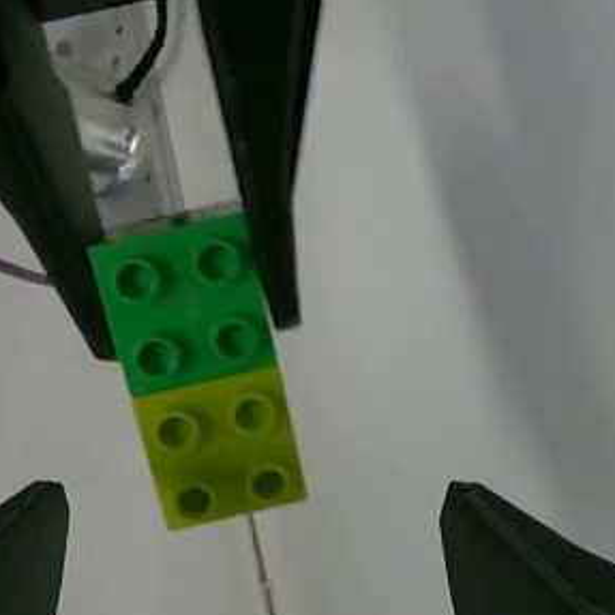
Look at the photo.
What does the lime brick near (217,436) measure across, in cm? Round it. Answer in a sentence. The real-world width of the lime brick near (217,436) is close to 3 cm.
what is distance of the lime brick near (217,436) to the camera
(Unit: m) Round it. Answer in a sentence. The lime brick near (217,436) sits 0.17 m from the camera.
